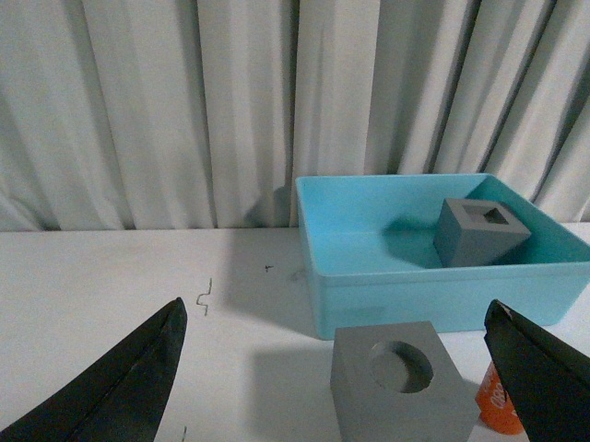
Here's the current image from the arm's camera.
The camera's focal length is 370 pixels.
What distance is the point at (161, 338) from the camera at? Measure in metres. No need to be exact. 0.08 m
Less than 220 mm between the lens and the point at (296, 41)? no
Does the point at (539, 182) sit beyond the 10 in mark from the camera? yes
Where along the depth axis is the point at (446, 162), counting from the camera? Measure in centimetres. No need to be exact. 58 cm
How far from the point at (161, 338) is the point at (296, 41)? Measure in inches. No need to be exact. 19 in
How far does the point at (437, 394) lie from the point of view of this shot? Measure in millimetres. 272 mm
